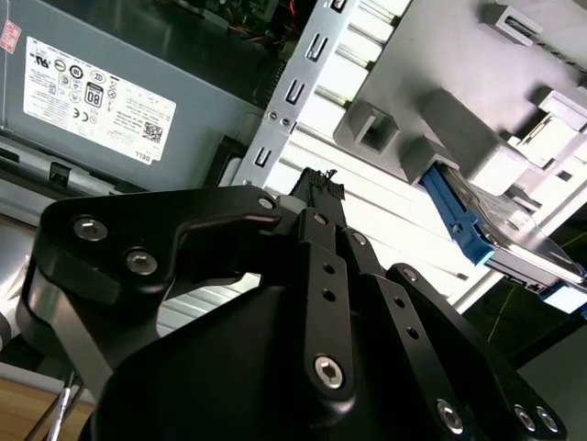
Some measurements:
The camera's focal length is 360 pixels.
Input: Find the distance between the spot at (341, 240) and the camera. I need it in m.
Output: ~0.125 m
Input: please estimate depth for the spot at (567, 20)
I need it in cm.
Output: ~29.0 cm
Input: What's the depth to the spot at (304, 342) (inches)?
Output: ~2.6 in
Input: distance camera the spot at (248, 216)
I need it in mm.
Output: ~104 mm
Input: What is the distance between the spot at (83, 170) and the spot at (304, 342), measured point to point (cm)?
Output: ~19.6 cm
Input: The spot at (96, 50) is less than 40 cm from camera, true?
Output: yes
